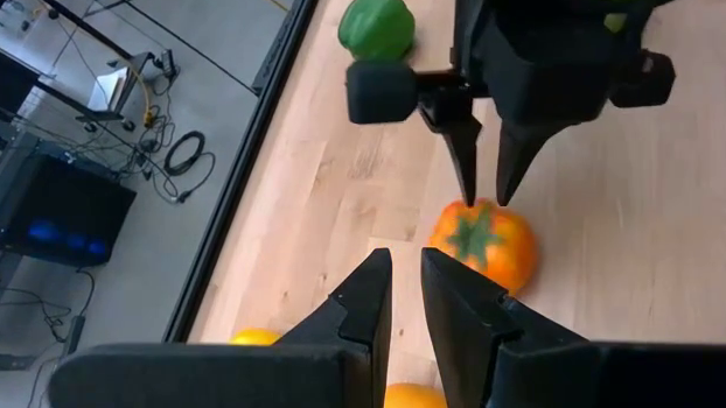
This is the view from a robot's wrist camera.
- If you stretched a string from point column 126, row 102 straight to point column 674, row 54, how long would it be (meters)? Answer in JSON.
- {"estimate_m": 3.173}
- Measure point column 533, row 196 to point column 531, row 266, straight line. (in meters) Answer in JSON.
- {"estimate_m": 0.076}
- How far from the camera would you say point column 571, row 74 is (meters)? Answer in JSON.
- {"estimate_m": 0.155}
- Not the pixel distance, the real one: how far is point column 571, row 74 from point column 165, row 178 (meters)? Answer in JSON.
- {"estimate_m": 2.371}
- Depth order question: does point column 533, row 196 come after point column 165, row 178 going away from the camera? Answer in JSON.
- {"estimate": false}
